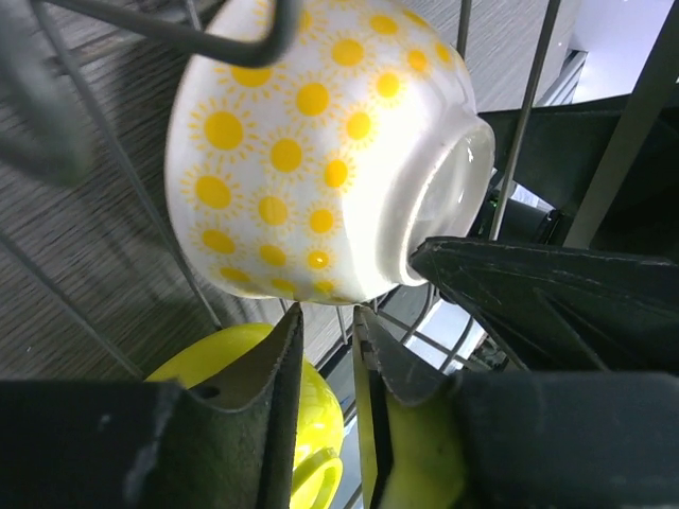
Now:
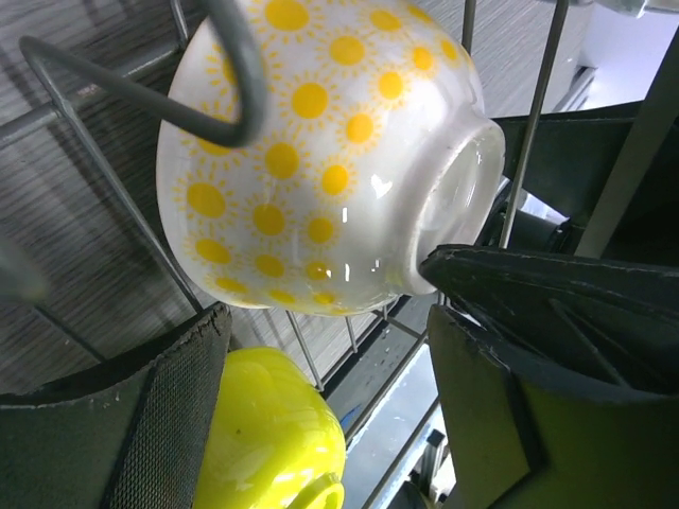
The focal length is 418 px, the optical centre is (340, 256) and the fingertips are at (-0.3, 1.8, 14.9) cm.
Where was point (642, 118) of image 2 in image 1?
[630, 109]
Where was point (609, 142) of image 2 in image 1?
[597, 134]
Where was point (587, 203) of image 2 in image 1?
[576, 192]
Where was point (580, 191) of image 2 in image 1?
[569, 181]
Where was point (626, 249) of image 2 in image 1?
[615, 237]
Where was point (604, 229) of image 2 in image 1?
[592, 218]
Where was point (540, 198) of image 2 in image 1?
[530, 189]
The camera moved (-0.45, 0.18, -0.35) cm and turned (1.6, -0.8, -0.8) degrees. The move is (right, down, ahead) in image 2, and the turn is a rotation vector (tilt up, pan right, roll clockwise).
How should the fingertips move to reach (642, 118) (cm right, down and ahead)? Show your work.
In image 1: (630, 109)
Lens distortion: small
With the camera's turn undone = (630, 109) rotated by (-1.6, 0.8, 0.8) degrees = (638, 125)
Parallax in y = 125 - 118 = 7 px, too small to triangulate
Estimated depth ≈ 13.6 cm
Right of the camera ≈ 10.0 cm
Down from the camera ≈ -4.6 cm
Offset = (right, down, depth) - fingertips = (10.0, -4.6, 13.6) - (-0.3, 1.8, 14.9) = (10.3, -6.4, -1.3) cm
Is that point where the fingertips would close? no
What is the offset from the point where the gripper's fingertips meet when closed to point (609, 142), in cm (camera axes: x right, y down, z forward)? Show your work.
In image 1: (597, 134)
Lens distortion: small
With the camera's turn undone = (597, 134) rotated by (-1.6, 0.8, 0.8) degrees = (605, 149)
Parallax in y = 149 - 142 = 7 px, too small to triangulate
Estimated depth ≈ 14.9 cm
Right of the camera = (x - centre x) × depth / focal length = (609 - 340) × 14.9 / 418 = 9.6 cm
Down from the camera = (y - centre y) × depth / focal length = (142 - 256) × 14.9 / 418 = -4.1 cm
Offset = (right, down, depth) - fingertips = (9.6, -4.1, 14.9) - (-0.3, 1.8, 14.9) = (9.9, -5.9, 0.0) cm
Is that point where the fingertips would close? no
